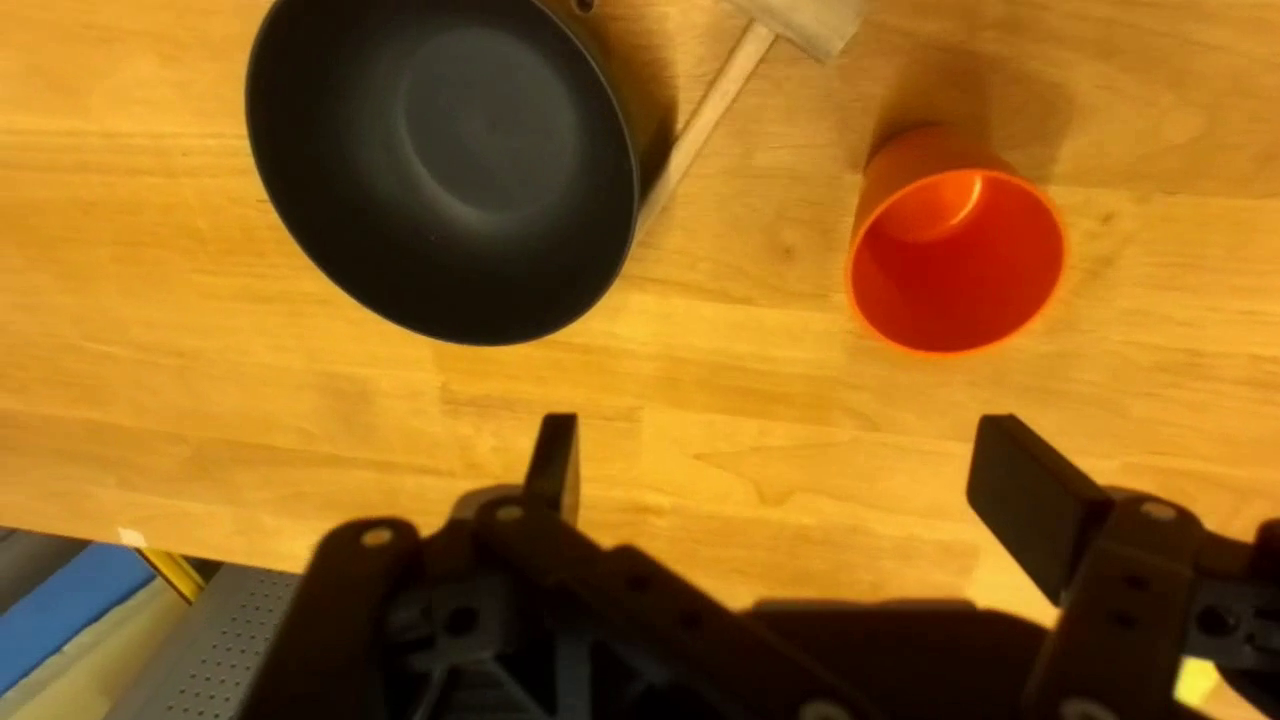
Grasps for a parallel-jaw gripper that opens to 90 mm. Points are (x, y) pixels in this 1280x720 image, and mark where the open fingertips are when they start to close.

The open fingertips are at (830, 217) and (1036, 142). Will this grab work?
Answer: Yes

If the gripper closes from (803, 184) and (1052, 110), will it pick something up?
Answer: No

